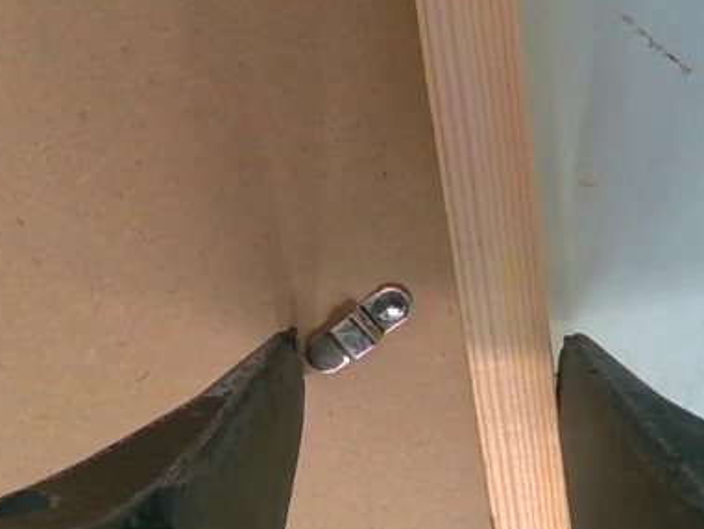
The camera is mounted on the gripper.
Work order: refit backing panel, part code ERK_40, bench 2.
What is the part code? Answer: It is ERK_40.
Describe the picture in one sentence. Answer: Two dark gripper fingers reach over a brown board with a small shiny metal fastener on it, beside a strip of light wood and a pale bluish surface.
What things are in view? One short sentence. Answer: A small metal clip, a brown board, a wooden strip, a pale surface and two dark gripper fingers.
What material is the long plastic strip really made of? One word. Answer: Wood
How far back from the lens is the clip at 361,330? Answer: 151 millimeters
